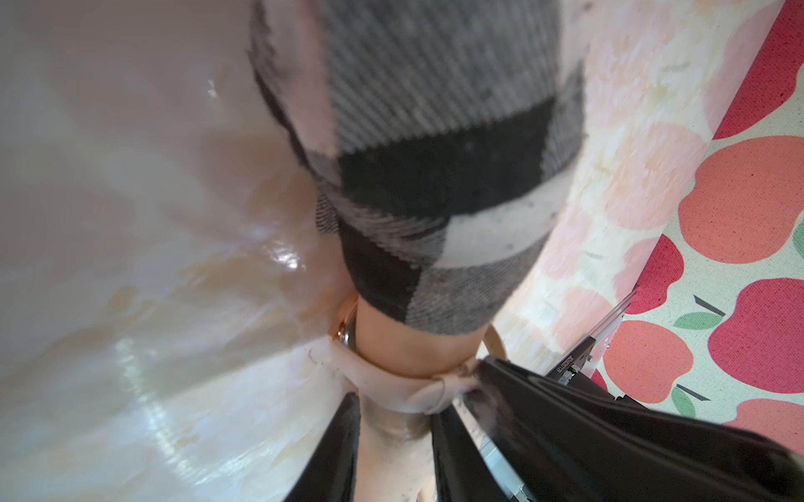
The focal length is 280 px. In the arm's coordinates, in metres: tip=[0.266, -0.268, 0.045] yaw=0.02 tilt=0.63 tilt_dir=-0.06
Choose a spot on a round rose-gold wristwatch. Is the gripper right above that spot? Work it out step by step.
Round rose-gold wristwatch: pixel (345, 330)
Spot straight below the gripper: (399, 406)
Offset right in the image ≈ -0.006 m
Offset up in the image ≈ 0.016 m
Image right, in the arm's axes = (cos(yaw), sin(yaw)) = (cos(0.02), sin(0.02)) = (1.000, 0.020)
Image up, in the arm's axes = (-sin(yaw), cos(yaw)) = (-0.020, 1.000)
Move = offset right × image right + offset up × image up = -0.006 × (1.000, 0.020) + 0.016 × (-0.020, 1.000) = (-0.006, 0.016) m
Goal = tip + move = (0.266, -0.268) + (-0.006, 0.016) = (0.260, -0.252) m
Distance to move = √((-0.006)² + 0.016²) = 0.017 m
Lined up (within 0.02 m)? 0.017 < 0.02, so yes
